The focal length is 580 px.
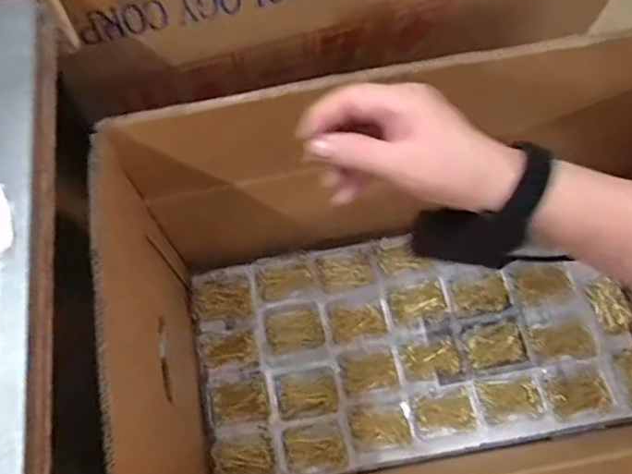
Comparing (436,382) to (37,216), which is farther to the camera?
(436,382)

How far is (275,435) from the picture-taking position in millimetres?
733

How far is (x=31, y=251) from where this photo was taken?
1.128ft

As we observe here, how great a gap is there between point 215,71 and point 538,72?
0.296m

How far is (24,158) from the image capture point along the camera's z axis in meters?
0.358

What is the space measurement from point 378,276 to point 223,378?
250mm

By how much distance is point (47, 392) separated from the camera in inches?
12.84

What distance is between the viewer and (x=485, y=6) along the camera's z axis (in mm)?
878

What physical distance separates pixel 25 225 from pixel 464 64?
1.117 feet

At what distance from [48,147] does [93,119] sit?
197 millimetres

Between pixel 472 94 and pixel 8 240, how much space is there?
0.372m

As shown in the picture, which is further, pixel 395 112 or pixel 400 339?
pixel 400 339

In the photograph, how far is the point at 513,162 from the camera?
0.368 meters

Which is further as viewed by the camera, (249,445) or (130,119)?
(249,445)

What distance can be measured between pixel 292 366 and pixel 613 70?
0.482m

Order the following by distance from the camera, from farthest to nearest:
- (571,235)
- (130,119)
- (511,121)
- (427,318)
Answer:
(427,318) > (511,121) > (130,119) > (571,235)

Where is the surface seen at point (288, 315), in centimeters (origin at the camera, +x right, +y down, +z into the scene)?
(-3.7, 10.5, 77.3)

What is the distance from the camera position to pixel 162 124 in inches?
18.22

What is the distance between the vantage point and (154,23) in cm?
49.8

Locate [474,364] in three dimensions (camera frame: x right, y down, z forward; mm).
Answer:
(205, 166, 774)

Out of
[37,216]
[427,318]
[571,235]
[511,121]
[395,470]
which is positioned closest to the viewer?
[37,216]

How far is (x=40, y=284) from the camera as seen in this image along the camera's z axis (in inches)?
13.50

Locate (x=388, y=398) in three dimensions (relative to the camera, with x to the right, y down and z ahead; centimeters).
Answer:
(9.4, 21.2, 77.1)
